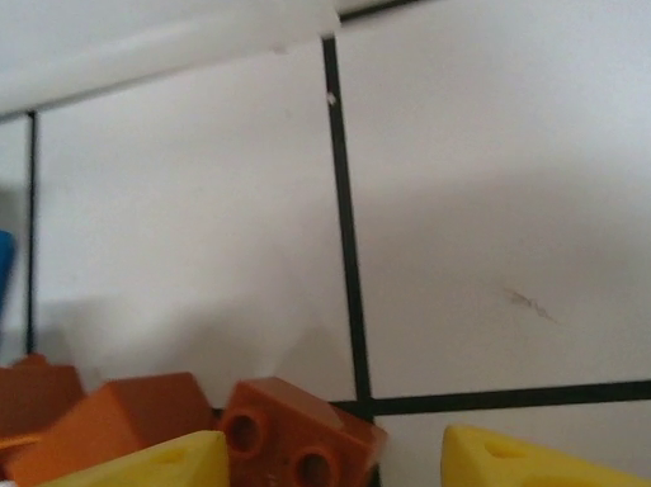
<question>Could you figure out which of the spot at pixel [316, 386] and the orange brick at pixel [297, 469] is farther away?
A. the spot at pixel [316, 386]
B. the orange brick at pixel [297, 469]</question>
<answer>A.</answer>
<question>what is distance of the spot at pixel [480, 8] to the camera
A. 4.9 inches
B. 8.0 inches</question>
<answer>A.</answer>
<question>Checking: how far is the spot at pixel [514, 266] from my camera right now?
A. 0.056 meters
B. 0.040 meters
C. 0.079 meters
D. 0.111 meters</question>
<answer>D.</answer>
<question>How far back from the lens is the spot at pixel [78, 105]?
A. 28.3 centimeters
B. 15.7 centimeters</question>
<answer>B.</answer>
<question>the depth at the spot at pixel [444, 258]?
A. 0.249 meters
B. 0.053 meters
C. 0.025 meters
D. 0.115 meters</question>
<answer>D.</answer>
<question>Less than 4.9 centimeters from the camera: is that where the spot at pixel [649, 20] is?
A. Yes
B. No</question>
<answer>B.</answer>
